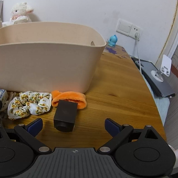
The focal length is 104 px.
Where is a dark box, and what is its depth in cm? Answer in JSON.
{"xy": [65, 115], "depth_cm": 15.2}
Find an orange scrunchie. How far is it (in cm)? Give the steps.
Pixel: (68, 98)
Endpoints: (52, 98), (86, 101)
Size in pixels = sqrt((86 - 52)^2 + (101 - 98)^2) = 34 px
True size ≈ 6.3 cm
Distance = focal length * true size / size in pixels = 104 * 6.3 / 34 = 19.3 cm
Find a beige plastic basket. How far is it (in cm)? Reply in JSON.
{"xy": [34, 64], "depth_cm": 14.3}
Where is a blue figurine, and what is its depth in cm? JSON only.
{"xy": [113, 40], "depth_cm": 48.1}
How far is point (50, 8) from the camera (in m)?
0.438
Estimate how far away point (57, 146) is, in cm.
14.7
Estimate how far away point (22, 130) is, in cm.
7.6
